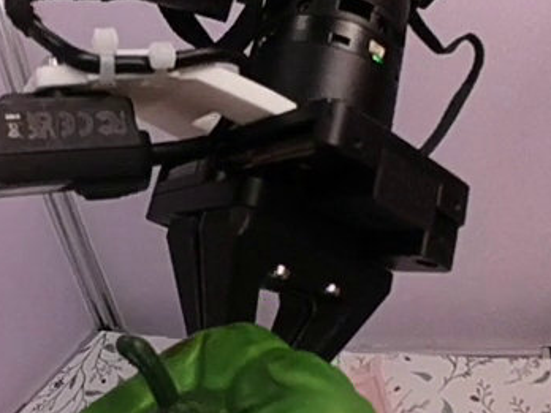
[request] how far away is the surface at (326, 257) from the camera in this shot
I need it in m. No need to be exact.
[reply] 0.16 meters
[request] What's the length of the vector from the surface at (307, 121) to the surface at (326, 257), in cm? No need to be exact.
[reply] 5 centimeters
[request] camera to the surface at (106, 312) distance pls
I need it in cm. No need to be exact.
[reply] 81 centimeters
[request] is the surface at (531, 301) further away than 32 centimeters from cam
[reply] Yes
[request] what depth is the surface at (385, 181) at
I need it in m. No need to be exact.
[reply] 0.14 meters
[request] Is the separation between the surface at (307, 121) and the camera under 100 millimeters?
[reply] No
